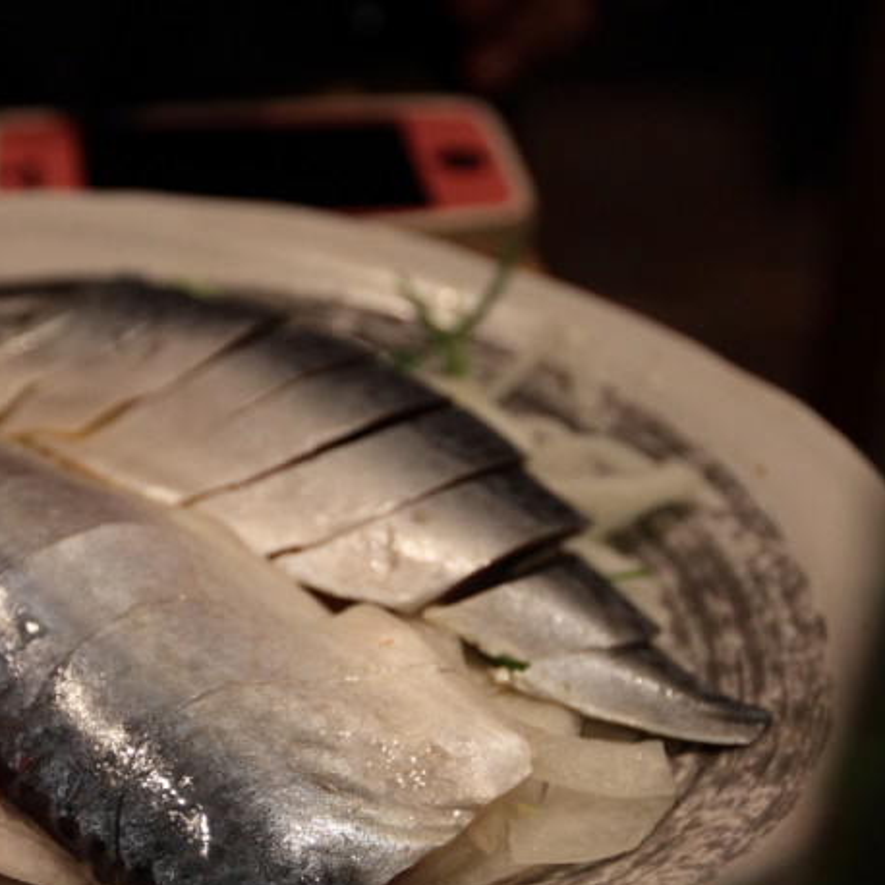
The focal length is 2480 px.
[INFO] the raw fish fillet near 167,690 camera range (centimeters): 37.1
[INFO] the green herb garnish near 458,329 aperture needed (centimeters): 1.8
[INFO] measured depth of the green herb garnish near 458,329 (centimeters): 48.7
